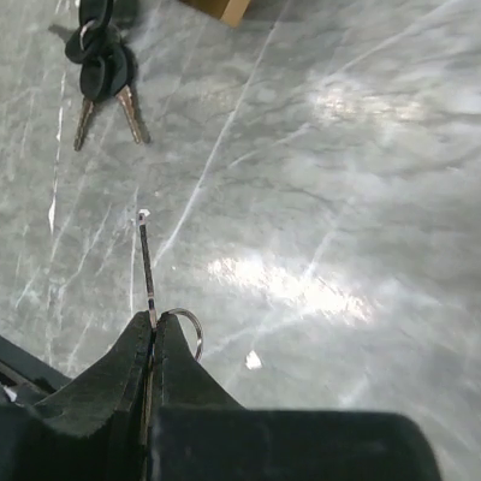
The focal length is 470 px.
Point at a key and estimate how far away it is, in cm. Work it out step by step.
Position in the image: (120, 87)
Endpoints: (115, 45), (133, 138)
Span in the image = √((133 − 115)² + (138 − 45)²) = 95 px
Real span ≈ 5.6 cm
Depth = focal length × real span ÷ span in the image = 470 × 5.6 ÷ 95 = 27.7 cm
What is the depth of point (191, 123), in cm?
25.7
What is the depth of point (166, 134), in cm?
26.8
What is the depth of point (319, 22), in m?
0.21
